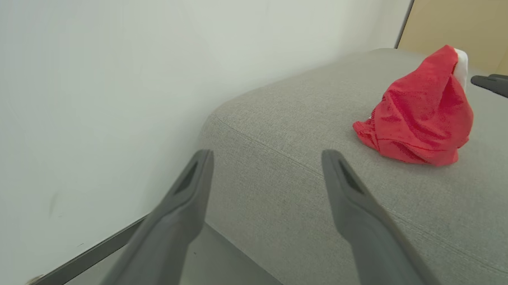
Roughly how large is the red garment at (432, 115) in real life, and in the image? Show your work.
Actual size ≈ 12.8 cm
Edges: (381, 153), (464, 92)
Size in the image = sqrt((464 - 381)^2 + (153 - 92)^2) = 103 px
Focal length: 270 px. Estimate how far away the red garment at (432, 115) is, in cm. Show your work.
Distance from the camera = focal length * actual size / size in the image = 270 * 12.8 / 103 = 33.6 cm
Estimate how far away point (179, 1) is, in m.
0.451
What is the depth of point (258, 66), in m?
0.695
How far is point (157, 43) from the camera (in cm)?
44.9
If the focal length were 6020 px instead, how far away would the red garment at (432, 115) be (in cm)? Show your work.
Distance from the camera = focal length * actual size / size in the image = 6020 * 12.8 / 103 = 748.1 cm
